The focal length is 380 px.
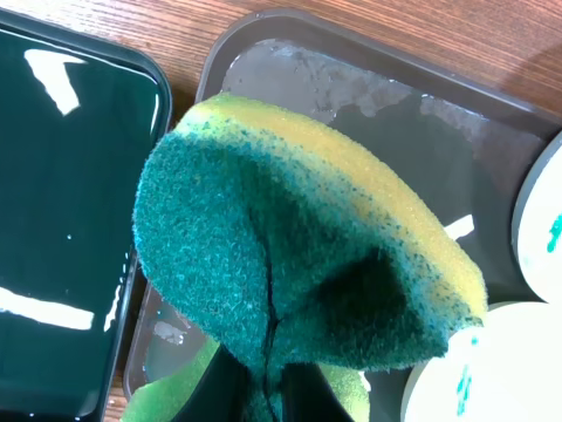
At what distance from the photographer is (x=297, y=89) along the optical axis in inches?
9.47

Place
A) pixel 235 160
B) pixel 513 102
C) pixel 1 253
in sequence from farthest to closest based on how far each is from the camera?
pixel 513 102 > pixel 1 253 > pixel 235 160

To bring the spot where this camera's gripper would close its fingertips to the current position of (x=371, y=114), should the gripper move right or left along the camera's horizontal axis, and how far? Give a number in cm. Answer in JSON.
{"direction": "right", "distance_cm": 6.5}

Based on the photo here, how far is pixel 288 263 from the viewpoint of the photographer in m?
0.074

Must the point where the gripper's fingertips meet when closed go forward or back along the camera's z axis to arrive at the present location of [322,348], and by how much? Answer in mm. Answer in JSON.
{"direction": "back", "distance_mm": 20}

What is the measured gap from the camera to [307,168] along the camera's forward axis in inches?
2.87

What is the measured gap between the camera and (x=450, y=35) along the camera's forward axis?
252 millimetres

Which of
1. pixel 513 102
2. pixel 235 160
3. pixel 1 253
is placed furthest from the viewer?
pixel 513 102

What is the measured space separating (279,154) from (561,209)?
11.87 inches

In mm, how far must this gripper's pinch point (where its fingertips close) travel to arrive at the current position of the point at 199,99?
164

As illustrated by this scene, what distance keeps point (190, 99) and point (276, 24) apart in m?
0.068

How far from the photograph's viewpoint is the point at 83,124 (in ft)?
0.730

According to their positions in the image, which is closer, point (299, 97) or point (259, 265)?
point (259, 265)

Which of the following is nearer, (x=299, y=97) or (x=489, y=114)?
(x=299, y=97)

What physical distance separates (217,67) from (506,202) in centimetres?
23.3

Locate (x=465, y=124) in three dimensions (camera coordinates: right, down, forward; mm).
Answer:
(128, -60, 268)

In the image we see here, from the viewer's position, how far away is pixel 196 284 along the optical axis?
0.256 ft

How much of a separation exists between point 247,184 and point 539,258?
313 mm

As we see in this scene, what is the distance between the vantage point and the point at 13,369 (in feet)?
0.839

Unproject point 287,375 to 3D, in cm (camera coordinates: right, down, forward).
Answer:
(0.1, 3.0, 6.9)

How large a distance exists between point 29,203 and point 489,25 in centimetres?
31.8

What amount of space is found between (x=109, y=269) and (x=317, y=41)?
198 millimetres

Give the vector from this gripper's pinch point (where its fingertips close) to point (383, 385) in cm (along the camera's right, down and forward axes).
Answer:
(9.0, 11.2, 22.4)

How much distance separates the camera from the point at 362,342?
0.241ft

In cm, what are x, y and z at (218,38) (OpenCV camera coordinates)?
(-3.8, -10.3, 22.6)

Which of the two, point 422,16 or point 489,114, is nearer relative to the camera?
point 422,16

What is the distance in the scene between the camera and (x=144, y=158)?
0.769ft
